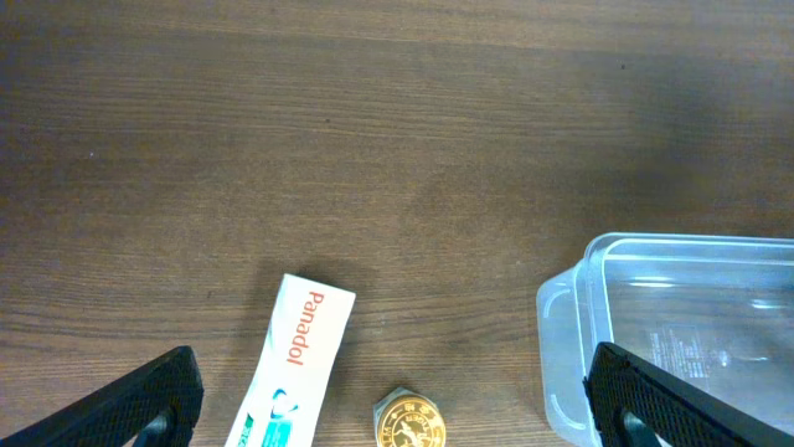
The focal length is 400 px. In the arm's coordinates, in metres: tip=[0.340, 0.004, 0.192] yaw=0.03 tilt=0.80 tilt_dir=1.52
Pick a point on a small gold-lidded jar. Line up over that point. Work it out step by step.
Small gold-lidded jar: pixel (410, 422)
Where the gripper would land: (370, 367)
Offset right in the image ≈ 0.022 m
Offset up in the image ≈ -0.029 m
Image right, in the arm's axes = (cos(yaw), sin(yaw)) = (cos(0.03), sin(0.03)) = (1.000, 0.030)
Image up, in the arm's axes = (-sin(yaw), cos(yaw)) = (-0.030, 1.000)
Move = offset right × image right + offset up × image up = 0.022 × (1.000, 0.030) + (-0.029) × (-0.030, 1.000) = (0.023, -0.028) m
Goal = tip + move = (0.340, 0.004) + (0.023, -0.028) = (0.363, -0.024) m
Distance to move = √(0.023² + (-0.028)²) = 0.036 m
Lined up already (within 0.02 m)? 0.036 ≥ 0.02, so no
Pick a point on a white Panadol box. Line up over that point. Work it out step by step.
White Panadol box: pixel (282, 402)
Where the gripper would land: (370, 367)
Offset right in the image ≈ -0.054 m
Offset up in the image ≈ -0.020 m
Image right, in the arm's axes = (cos(yaw), sin(yaw)) = (cos(0.03), sin(0.03)) = (1.000, 0.030)
Image up, in the arm's axes = (-sin(yaw), cos(yaw)) = (-0.030, 1.000)
Move = offset right × image right + offset up × image up = -0.054 × (1.000, 0.030) + (-0.020) × (-0.030, 1.000) = (-0.053, -0.022) m
Goal = tip + move = (0.340, 0.004) + (-0.053, -0.022) = (0.287, -0.018) m
Distance to move = √((-0.053)² + (-0.022)²) = 0.057 m
Lined up already (within 0.02 m)? 0.057 ≥ 0.02, so no
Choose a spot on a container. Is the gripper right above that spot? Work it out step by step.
Container: pixel (685, 297)
Where the gripper would land: (370, 367)
Offset right in the image ≈ 0.254 m
Offset up in the image ≈ 0.056 m
Image right, in the arm's axes = (cos(yaw), sin(yaw)) = (cos(0.03), sin(0.03)) = (1.000, 0.030)
Image up, in the arm's axes = (-sin(yaw), cos(yaw)) = (-0.030, 1.000)
Move = offset right × image right + offset up × image up = 0.254 × (1.000, 0.030) + 0.056 × (-0.030, 1.000) = (0.252, 0.064) m
Goal = tip + move = (0.340, 0.004) + (0.252, 0.064) = (0.592, 0.068) m
Distance to move = √(0.252² + 0.064²) = 0.260 m
Lined up (within 0.02 m)? 0.260 ≥ 0.02, so no
